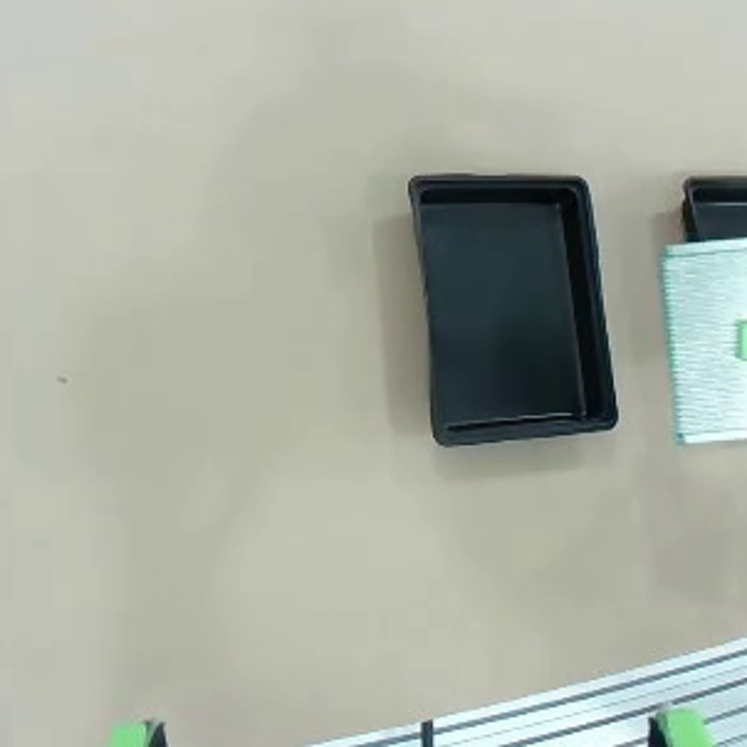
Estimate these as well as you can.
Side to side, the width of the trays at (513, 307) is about 13 centimeters.
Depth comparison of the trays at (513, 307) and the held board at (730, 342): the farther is the trays.
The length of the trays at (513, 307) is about 19 centimeters.
